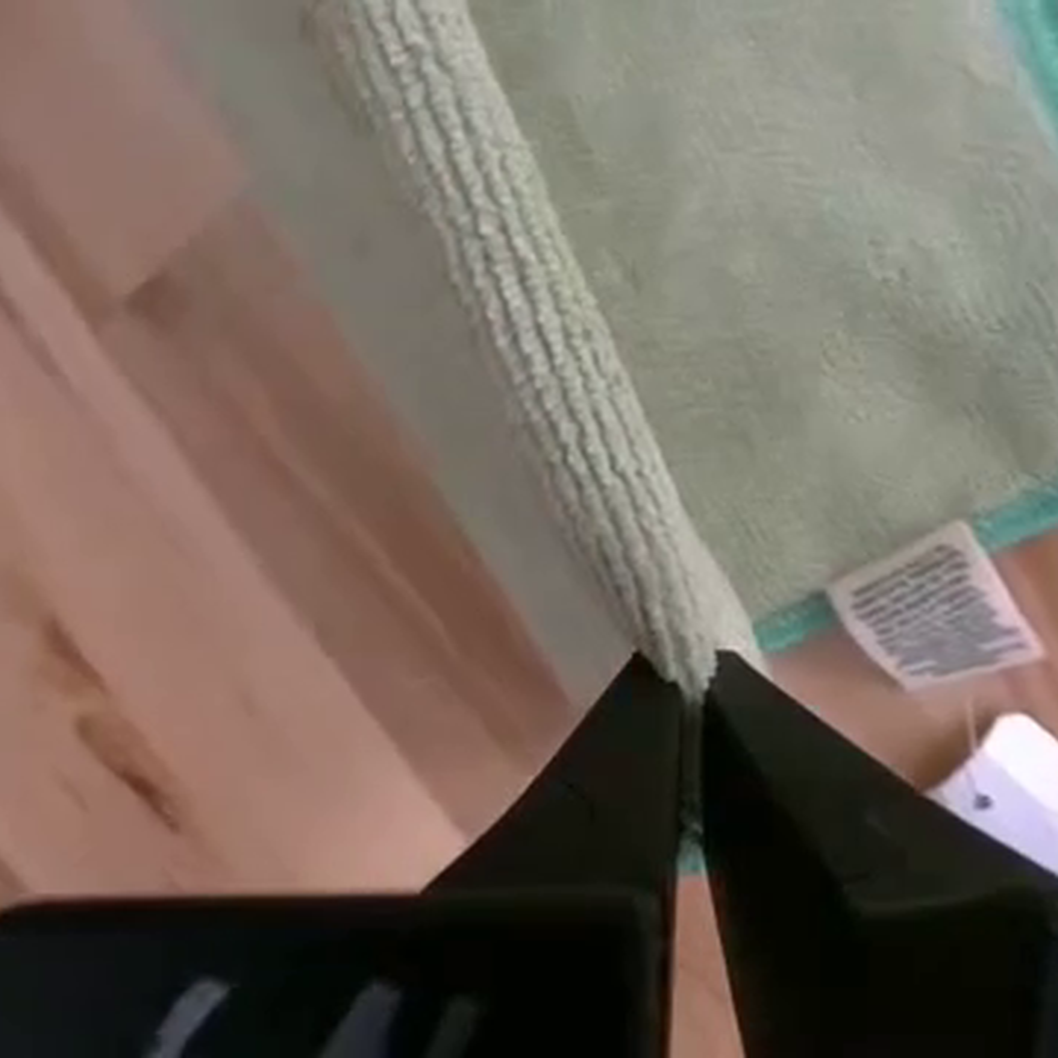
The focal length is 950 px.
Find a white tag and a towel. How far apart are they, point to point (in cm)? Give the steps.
White tag: pixel (927, 612), depth ≈ 16.7 cm
Towel: pixel (856, 327), depth ≈ 16.2 cm
Difference across the image ≈ 5.1 cm
Depth difference = 16.7 - 16.2 = 0.5 cm
Distance = sqrt(difference across the image^2 + depth difference^2) = sqrt(5.1^2 + 0.5^2) = 5.1 cm
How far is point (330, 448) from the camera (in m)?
0.179
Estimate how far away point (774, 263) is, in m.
0.162
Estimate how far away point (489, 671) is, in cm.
18.2
